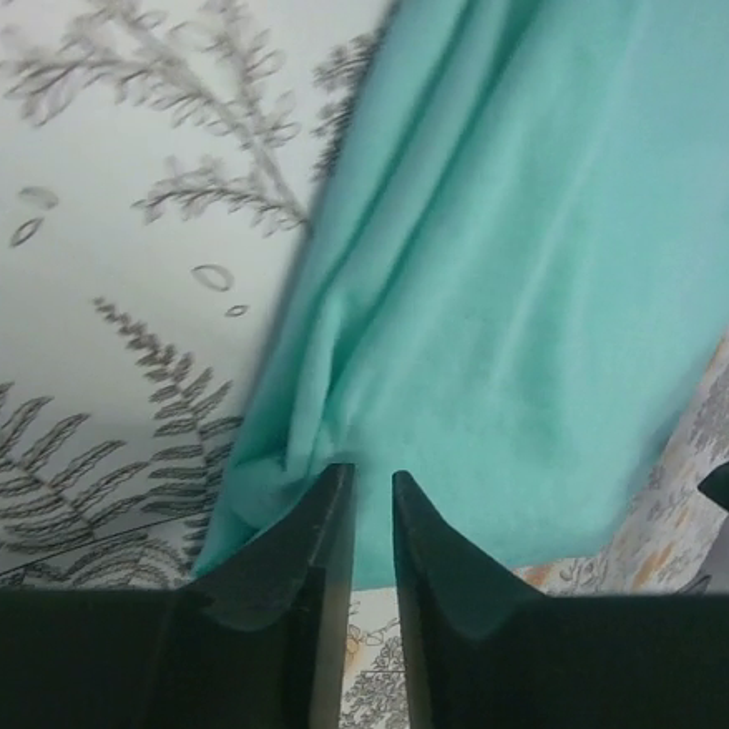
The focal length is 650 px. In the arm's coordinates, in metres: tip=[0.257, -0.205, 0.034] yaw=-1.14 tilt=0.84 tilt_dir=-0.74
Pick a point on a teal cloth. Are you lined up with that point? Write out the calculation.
Teal cloth: at (565, 183)
Where the gripper would land if lowered vertically: (354, 474)
Error right in the image ≈ 0.059 m
Error up in the image ≈ 0.058 m
Image right, in the arm's axes = (cos(yaw), sin(yaw)) = (cos(-1.14), sin(-1.14)) = (0.418, -0.909)
Image up, in the arm's axes = (-sin(yaw), cos(yaw)) = (0.909, 0.418)
Move = error right × image right + error up × image up = 0.059 × (0.418, -0.909) + 0.058 × (0.909, 0.418) = (0.077, -0.029) m
Target = tip + move = (0.257, -0.205) + (0.077, -0.029) = (0.334, -0.234) m
Distance to move = √(0.077² + (-0.029)²) = 0.082 m
Lined up (within 0.02 m)? 0.082 ≥ 0.02, so no
